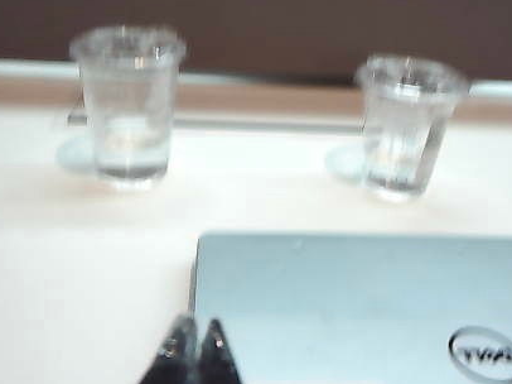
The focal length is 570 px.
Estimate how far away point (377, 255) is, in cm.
39.7
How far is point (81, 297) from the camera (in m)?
0.373
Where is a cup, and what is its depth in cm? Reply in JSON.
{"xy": [129, 63], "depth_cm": 44.9}
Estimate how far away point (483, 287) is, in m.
0.374
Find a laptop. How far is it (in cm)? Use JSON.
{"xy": [457, 322], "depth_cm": 34.2}
